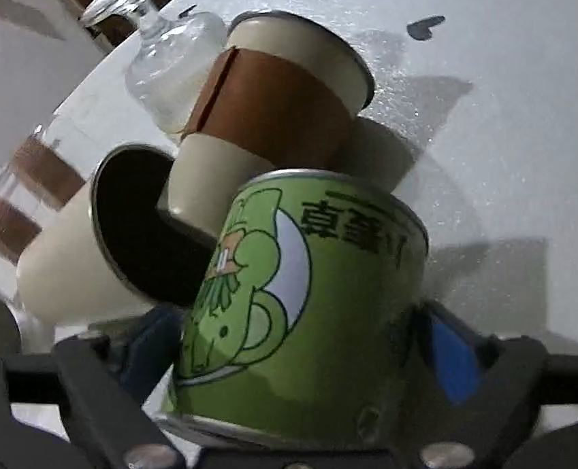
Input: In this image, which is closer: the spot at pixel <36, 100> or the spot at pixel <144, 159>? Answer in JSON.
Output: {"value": "spot at pixel <144, 159>"}
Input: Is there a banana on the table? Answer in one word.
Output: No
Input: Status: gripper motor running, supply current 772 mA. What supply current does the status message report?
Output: 772 mA
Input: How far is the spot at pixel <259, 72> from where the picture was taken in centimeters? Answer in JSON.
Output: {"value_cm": 20.6}
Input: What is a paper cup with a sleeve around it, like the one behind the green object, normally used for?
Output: It is normally used for holding a drink, often a hot one.
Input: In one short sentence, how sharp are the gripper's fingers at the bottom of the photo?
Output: The gripper's fingers look blurry and out of focus.
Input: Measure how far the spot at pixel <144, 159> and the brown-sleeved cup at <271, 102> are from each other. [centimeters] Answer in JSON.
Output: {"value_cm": 6.8}
